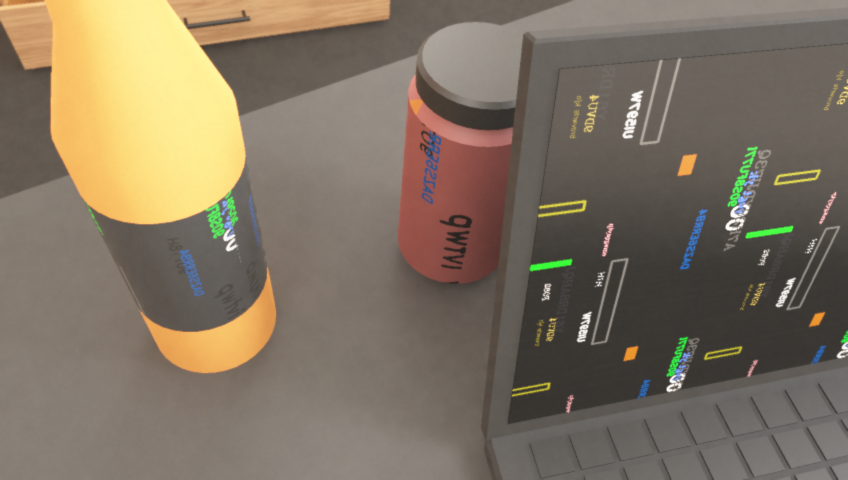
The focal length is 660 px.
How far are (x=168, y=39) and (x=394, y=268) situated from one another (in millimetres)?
192

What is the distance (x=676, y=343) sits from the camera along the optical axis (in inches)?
11.18

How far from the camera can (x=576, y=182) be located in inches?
8.53

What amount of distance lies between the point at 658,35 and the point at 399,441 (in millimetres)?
205

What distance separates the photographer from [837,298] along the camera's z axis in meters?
0.29

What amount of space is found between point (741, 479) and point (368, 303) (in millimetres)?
193

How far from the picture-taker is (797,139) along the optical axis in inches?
9.02

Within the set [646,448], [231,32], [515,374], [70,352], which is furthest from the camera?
[231,32]

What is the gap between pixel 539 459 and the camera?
29.0cm

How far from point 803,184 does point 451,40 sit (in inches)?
5.85

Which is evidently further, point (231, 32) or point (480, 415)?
point (231, 32)

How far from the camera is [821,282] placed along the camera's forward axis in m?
0.28

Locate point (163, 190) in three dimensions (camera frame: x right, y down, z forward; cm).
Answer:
(-8.5, -1.6, 21.4)

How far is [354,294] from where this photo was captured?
1.145ft

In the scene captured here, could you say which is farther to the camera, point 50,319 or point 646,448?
point 50,319

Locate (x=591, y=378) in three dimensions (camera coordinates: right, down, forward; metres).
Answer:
(0.073, 0.060, 0.285)

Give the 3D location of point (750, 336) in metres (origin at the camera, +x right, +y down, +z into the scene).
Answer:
(0.147, 0.043, 0.294)

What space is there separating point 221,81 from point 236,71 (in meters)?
1.36

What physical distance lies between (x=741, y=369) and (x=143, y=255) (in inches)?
10.53

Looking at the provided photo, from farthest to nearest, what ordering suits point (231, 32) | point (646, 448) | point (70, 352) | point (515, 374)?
point (231, 32)
point (70, 352)
point (646, 448)
point (515, 374)

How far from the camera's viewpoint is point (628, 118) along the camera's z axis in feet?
0.68

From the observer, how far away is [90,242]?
1.168 ft

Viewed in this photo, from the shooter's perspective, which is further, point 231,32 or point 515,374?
point 231,32
